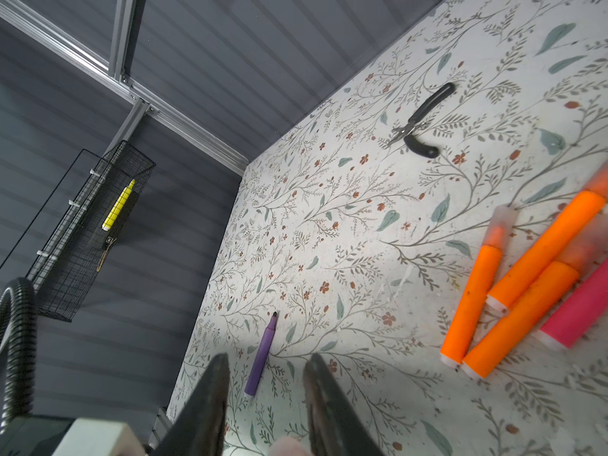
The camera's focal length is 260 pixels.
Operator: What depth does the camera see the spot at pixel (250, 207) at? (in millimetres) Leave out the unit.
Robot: 701
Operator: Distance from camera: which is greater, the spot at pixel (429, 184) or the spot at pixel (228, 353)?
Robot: spot at pixel (228, 353)
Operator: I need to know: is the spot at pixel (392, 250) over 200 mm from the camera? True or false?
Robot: True.
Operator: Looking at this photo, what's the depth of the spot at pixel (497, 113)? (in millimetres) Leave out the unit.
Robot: 298
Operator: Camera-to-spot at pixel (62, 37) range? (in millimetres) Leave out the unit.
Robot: 584
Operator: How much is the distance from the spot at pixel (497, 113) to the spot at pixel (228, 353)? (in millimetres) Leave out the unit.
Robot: 520
